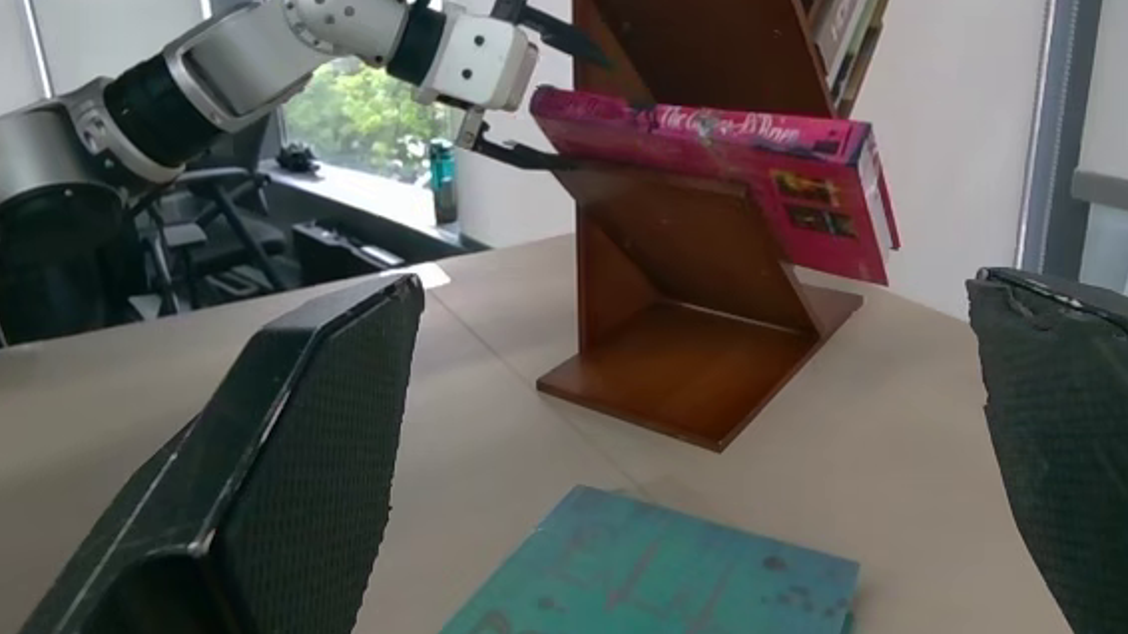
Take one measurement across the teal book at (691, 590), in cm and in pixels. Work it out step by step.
Physical size ~ 17.4 cm
Edges: (481, 590), (855, 590)
Size in pixels = 855 - 481 = 374 px
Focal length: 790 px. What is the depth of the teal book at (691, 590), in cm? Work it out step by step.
Depth = focal length * physical size / size in pixels = 790 * 17.4 / 374 = 36.8 cm
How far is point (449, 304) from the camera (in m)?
0.750
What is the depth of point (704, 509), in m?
0.459
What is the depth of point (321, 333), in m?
0.075
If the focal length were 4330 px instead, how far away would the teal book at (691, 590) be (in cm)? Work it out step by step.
Depth = focal length * physical size / size in pixels = 4330 * 17.4 / 374 = 201.4 cm
